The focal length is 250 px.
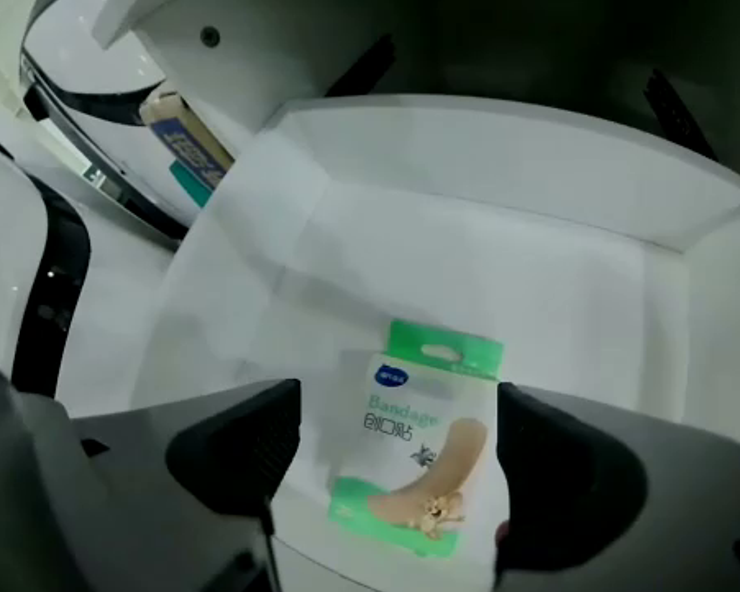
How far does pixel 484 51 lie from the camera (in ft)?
0.844

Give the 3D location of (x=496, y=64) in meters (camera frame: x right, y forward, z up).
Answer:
(0.201, 0.267, 0.372)

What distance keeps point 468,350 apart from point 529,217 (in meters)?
0.101

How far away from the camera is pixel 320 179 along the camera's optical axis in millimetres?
201

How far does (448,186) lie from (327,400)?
17.1 centimetres

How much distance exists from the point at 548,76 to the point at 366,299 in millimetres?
443

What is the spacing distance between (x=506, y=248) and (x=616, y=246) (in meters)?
0.082

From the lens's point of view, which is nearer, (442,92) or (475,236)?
(475,236)

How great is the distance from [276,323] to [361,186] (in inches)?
5.20

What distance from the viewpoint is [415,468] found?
5.52 inches

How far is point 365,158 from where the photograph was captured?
0.165 meters

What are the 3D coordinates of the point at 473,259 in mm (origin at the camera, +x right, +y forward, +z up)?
(69, 157, 23)

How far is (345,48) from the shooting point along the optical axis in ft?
0.608

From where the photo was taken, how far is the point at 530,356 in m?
0.132

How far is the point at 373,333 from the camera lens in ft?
0.548

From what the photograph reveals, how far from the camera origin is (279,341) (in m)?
0.185

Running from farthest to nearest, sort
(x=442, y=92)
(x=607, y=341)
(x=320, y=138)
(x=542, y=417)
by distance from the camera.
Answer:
(x=442, y=92), (x=320, y=138), (x=607, y=341), (x=542, y=417)

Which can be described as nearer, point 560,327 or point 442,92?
point 560,327

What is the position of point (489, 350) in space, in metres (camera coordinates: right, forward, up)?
(0.072, 0.142, -0.035)

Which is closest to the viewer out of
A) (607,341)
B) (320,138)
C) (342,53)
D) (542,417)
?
(542,417)

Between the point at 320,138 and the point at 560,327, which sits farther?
the point at 320,138

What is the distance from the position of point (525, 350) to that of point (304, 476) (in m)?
0.170

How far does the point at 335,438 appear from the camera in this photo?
0.159 metres
